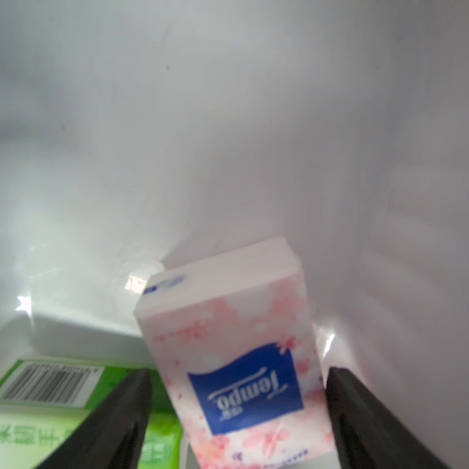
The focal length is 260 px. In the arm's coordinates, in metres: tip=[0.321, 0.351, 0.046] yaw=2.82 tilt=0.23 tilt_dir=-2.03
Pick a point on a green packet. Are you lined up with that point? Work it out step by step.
Green packet: at (43, 422)
Going straight down, the gripper lands at: (236, 388)
Gap right in the picture ≈ -0.066 m
Gap up in the picture ≈ -0.007 m
Picture right, in the arm's axes = (cos(yaw), sin(yaw)) = (cos(2.82), sin(2.82)) = (-0.949, 0.316)
Picture up, in the arm's axes = (-sin(yaw), cos(yaw)) = (-0.316, -0.949)
Move = gap right · picture right + gap up · picture up = -0.066 · (-0.949, 0.316) + (-0.007) · (-0.316, -0.949) = (0.065, -0.014) m
Goal = tip + move = (0.321, 0.351) + (0.065, -0.014) = (0.386, 0.337) m
Distance to move = √(0.065² + (-0.014)²) = 0.066 m
Lined up (within 0.02 m)? 0.066 ≥ 0.02, so no
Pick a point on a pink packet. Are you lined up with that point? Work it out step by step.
Pink packet: at (230, 320)
Going straight down, the gripper lands at: (236, 388)
Gap right in the picture ≈ -0.003 m
Gap up in the picture ≈ 0.030 m
Picture right, in the arm's axes = (cos(yaw), sin(yaw)) = (cos(2.82), sin(2.82)) = (-0.949, 0.316)
Picture up, in the arm's axes = (-sin(yaw), cos(yaw)) = (-0.316, -0.949)
Move = gap right · picture right + gap up · picture up = -0.003 · (-0.949, 0.316) + 0.030 · (-0.316, -0.949) = (-0.007, -0.029) m
Goal = tip + move = (0.321, 0.351) + (-0.007, -0.029) = (0.314, 0.322) m
Distance to move = √((-0.007)² + (-0.029)²) = 0.030 m
Lined up (within 0.02 m)? 0.030 ≥ 0.02, so no
